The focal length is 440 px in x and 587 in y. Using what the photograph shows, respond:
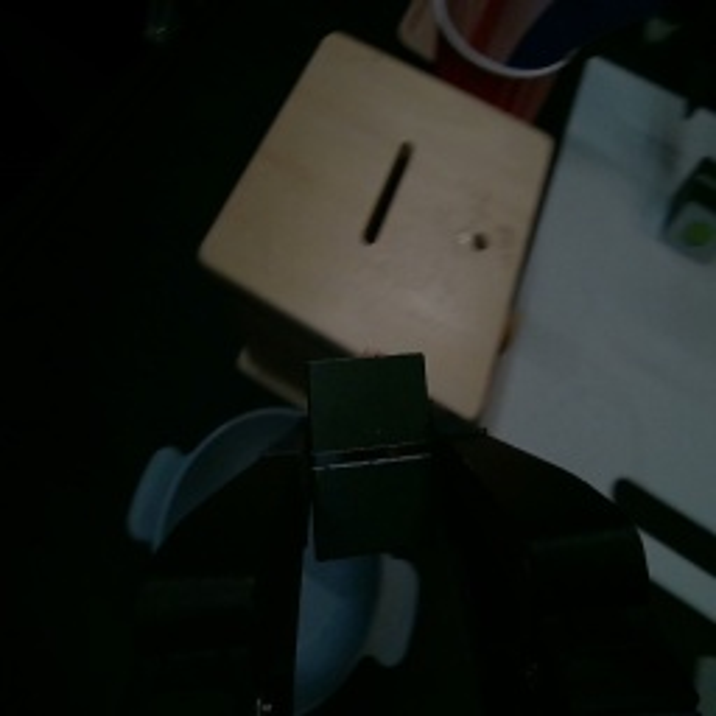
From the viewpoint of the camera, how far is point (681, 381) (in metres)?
0.375

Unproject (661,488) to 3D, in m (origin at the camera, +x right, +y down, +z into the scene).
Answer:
(0.241, 0.076, 0.347)

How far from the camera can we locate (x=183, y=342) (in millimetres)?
388

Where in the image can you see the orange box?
(392, 239)

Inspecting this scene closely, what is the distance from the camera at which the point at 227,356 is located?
15.14 inches

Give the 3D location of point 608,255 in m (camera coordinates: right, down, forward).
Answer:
(0.235, -0.075, 0.410)

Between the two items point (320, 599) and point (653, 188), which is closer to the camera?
point (320, 599)

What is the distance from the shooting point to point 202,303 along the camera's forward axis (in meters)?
0.400

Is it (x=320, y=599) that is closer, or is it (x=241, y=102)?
(x=320, y=599)

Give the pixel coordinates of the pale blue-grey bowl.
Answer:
(199,476)

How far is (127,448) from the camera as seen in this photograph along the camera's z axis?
35.9cm

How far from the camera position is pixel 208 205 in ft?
1.419

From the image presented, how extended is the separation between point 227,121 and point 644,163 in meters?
0.435

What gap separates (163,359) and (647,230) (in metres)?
0.462

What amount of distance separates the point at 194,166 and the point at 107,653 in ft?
1.103

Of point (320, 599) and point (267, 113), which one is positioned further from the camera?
point (267, 113)

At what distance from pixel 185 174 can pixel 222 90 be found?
0.092m

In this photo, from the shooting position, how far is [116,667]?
31.2 centimetres

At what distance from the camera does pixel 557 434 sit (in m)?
0.356
